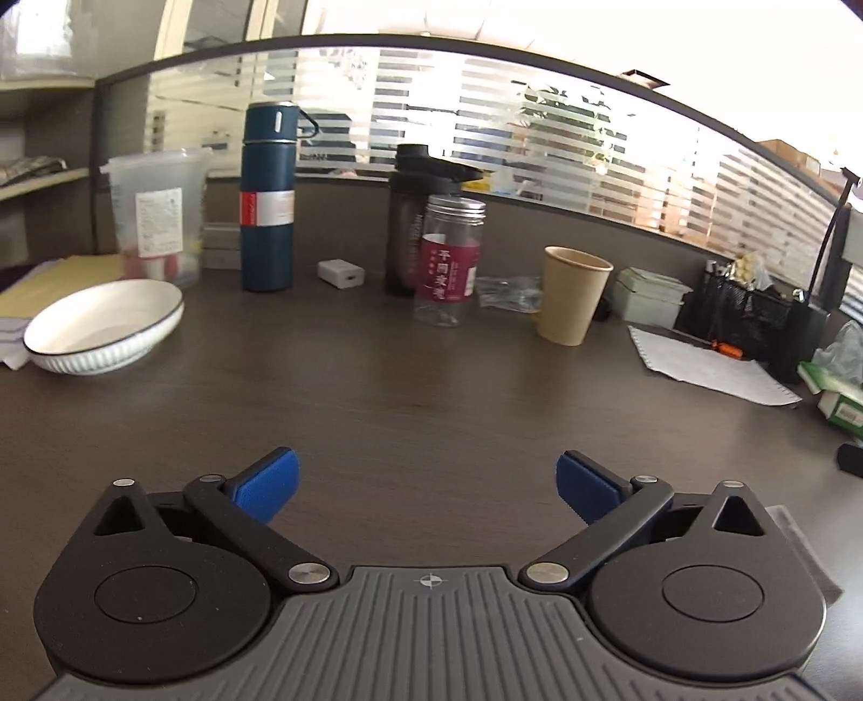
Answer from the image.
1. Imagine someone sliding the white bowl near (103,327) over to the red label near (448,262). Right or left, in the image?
right
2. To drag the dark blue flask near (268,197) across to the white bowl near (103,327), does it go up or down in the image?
down
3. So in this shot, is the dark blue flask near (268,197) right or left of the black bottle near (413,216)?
left
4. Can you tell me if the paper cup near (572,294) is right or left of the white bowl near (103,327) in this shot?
right
